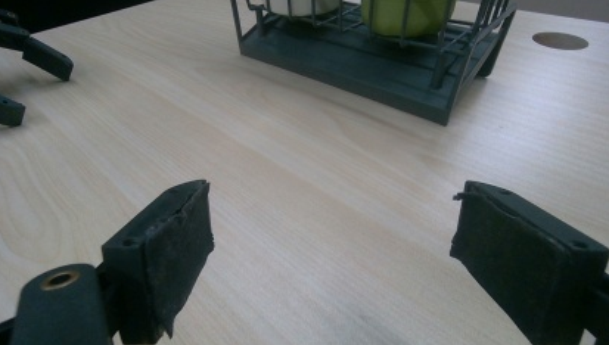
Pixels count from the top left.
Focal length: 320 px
(1) depth of the spot at pixel 90,96
(Unit: cm) A rough figure will do. Format: JSON
Solution: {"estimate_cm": 30}
(2) I need to know: is the spot at pixel 193,44 over 20 cm from the camera? Format: JSON
Solution: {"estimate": true}
(3) Which one's nearer, the spot at pixel 494,285 or the spot at pixel 294,165? Format: JSON
Solution: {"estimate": "spot at pixel 494,285"}
(4) Tell me which of the spot at pixel 332,298 and the spot at pixel 9,261 sits nearer to the lens. Format: JSON
Solution: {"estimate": "spot at pixel 332,298"}
(5) What's the depth of the spot at pixel 472,146 in this frame? (Unit: cm) A rough figure will do. Format: JSON
Solution: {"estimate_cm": 22}
(6) Distance from the spot at pixel 494,285 to the spot at pixel 294,165? (Unit: cm) A rough figure will do. Format: JSON
Solution: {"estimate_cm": 15}
